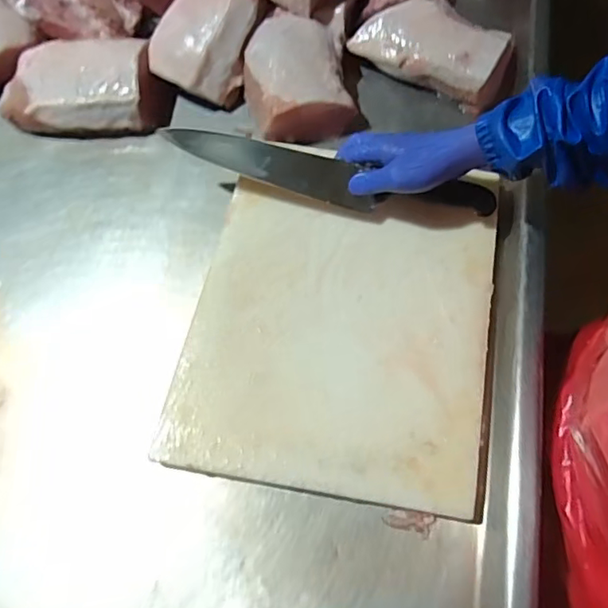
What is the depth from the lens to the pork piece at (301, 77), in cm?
72.3
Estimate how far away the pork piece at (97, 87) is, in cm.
72.9
